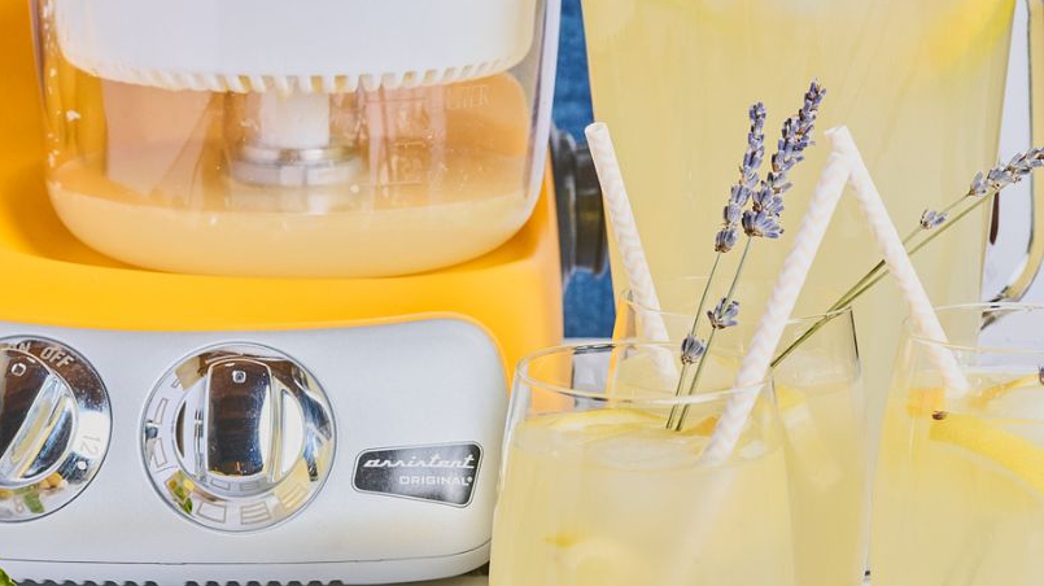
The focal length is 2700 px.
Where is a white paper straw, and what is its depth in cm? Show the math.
Location: (782, 300)
Edge pixels: (715, 459), (847, 132)
Span in pixels = sqrt((847 - 715)^2 + (459 - 132)^2) = 353 px
True span ≈ 9.8 cm
Distance from the camera = focal length * true span / span in pixels = 2700 * 9.8 / 353 = 75.0 cm
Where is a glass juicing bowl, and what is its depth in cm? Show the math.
Location: (293, 82)
Edge pixels: (42, 78), (550, 82)
Span in pixels = sqrt((550 - 42)^2 + (82 - 78)^2) = 508 px
True span ≈ 16.7 cm
Distance from the camera = focal length * true span / span in pixels = 2700 * 16.7 / 508 = 88.8 cm
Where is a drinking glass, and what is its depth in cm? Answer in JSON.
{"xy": [637, 560], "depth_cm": 74.4}
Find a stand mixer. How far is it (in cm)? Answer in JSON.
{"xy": [209, 96], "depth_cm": 88.4}
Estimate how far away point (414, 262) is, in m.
0.894
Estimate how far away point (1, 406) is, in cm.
86.1
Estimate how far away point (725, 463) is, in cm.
74.7
